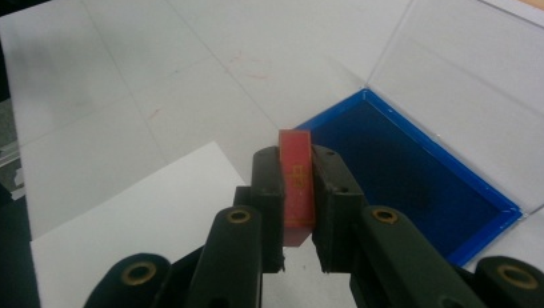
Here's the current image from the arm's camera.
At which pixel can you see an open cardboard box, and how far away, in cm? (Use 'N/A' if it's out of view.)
N/A
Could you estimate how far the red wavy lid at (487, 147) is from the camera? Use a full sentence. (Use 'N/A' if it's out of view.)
N/A
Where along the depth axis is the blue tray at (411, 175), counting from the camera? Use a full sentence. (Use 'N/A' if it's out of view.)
Measured from the camera, the blue tray at (411, 175) is 19.2 centimeters away.
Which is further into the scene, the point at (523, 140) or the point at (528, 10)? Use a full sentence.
In this photo, of the point at (523, 140) and the point at (528, 10), the more distant one is the point at (528, 10).
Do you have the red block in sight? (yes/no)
yes
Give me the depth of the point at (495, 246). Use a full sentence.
Seen from the camera, the point at (495, 246) lies at a depth of 17.8 centimeters.
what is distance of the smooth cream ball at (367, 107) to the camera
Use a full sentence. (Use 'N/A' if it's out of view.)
N/A
